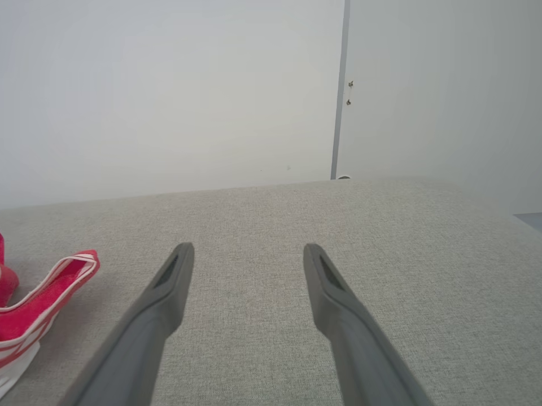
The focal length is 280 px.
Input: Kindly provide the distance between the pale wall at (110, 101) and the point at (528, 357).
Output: About 669 mm apart.
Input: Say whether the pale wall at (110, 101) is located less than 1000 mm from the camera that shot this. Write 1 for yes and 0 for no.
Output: 1
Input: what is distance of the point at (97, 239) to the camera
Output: That's 309 mm.
